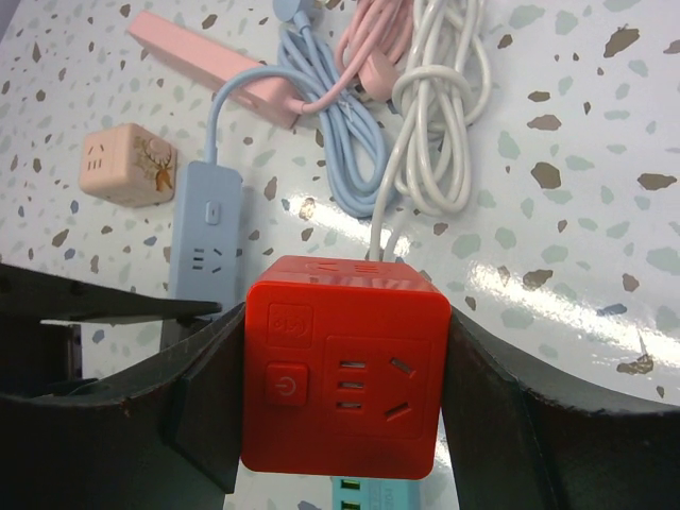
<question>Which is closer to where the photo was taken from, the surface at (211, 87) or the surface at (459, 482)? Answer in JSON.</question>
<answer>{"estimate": "surface at (459, 482)"}</answer>
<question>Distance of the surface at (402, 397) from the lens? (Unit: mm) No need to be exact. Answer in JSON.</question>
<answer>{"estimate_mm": 120}</answer>
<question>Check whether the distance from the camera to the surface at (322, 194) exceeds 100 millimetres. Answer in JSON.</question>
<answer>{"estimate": true}</answer>
